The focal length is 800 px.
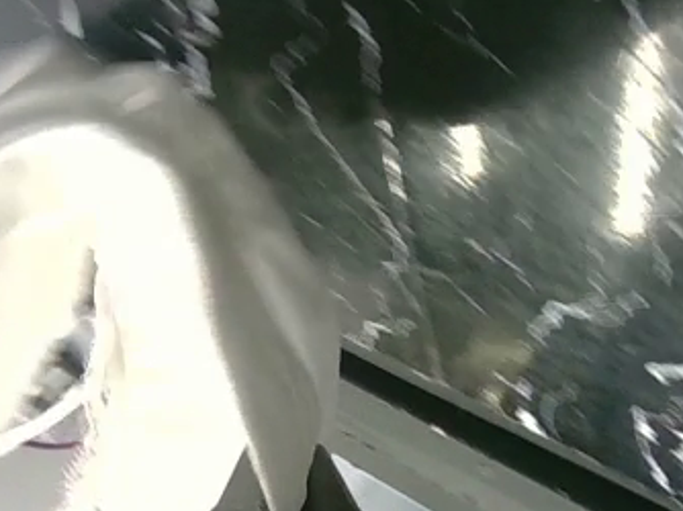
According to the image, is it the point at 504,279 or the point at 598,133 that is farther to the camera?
the point at 504,279

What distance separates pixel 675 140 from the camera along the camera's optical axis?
126 mm

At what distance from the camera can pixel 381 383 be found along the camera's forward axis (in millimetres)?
315

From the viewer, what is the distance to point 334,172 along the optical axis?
0.197 m

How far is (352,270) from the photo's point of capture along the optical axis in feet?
0.780

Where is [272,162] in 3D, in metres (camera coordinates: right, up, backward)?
(-0.018, 0.024, -0.213)

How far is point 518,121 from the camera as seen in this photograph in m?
0.144

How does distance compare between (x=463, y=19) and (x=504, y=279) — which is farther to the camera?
(x=504, y=279)

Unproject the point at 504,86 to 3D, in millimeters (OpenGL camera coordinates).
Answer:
(27, 28, -139)

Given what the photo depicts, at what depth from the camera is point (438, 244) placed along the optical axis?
19.5 centimetres

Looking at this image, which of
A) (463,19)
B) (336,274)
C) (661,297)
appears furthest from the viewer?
(336,274)

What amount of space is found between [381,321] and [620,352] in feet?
0.291

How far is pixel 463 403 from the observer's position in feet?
0.892

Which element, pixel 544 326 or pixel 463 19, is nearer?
pixel 463 19

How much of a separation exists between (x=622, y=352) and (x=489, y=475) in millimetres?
143

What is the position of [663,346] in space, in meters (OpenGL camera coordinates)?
(0.068, -0.019, -0.171)

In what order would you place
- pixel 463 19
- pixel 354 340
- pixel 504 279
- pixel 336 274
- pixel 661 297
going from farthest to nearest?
1. pixel 354 340
2. pixel 336 274
3. pixel 504 279
4. pixel 661 297
5. pixel 463 19

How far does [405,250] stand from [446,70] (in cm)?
7.0

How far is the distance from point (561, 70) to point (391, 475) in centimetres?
30.0

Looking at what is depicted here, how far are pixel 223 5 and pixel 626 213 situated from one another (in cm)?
9.0

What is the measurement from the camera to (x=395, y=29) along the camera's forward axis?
144 mm

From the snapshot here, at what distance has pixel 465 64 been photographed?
0.140m
